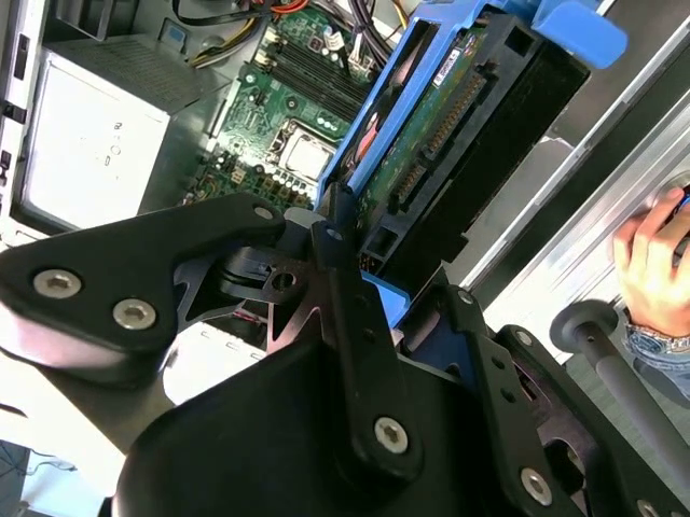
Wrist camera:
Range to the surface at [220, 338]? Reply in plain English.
The estimated depth of the surface at [220, 338] from the camera is 34.5 cm.

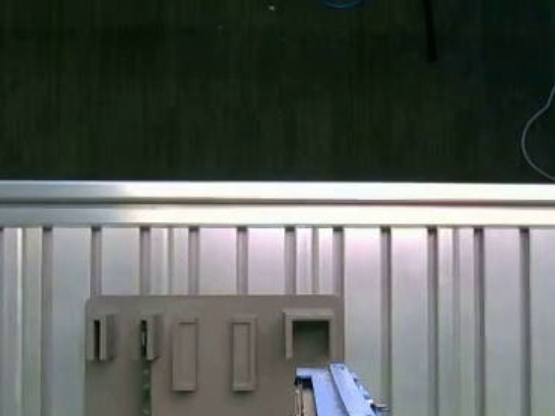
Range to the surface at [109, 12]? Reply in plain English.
The estimated depth of the surface at [109, 12] from the camera is 138.5 cm.

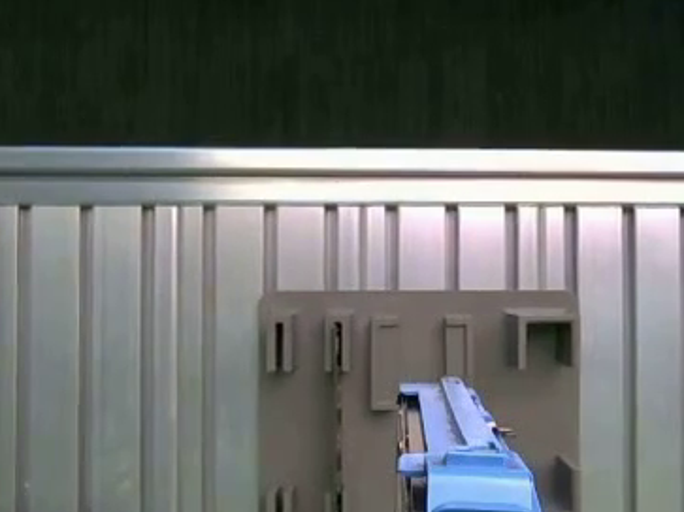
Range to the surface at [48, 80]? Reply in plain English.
The estimated depth of the surface at [48, 80] from the camera is 133.4 cm.

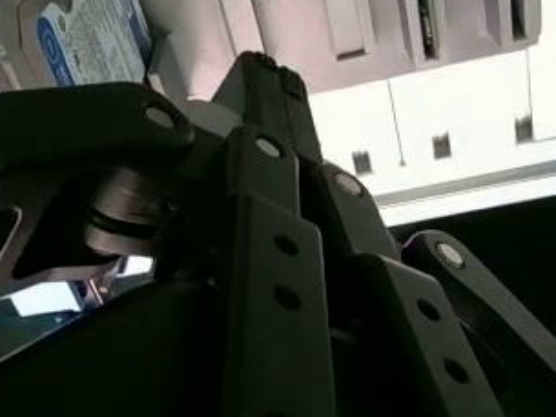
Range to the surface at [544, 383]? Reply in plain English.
The estimated depth of the surface at [544, 383] from the camera is 10.4 cm.

